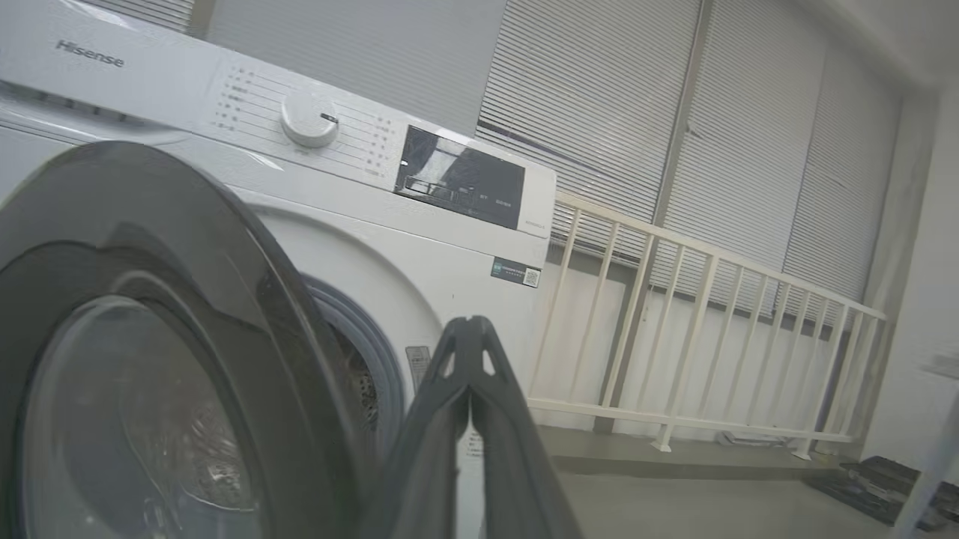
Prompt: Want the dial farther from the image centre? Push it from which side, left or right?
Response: right

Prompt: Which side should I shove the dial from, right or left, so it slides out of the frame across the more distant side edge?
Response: left

